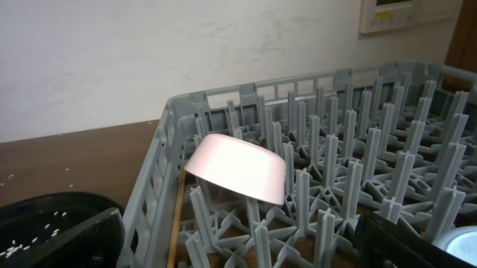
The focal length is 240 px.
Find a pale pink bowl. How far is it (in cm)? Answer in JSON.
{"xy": [241, 167], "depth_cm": 23.5}
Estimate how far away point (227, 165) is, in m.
0.235
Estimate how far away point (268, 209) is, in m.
0.299
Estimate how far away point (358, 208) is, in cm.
28.8
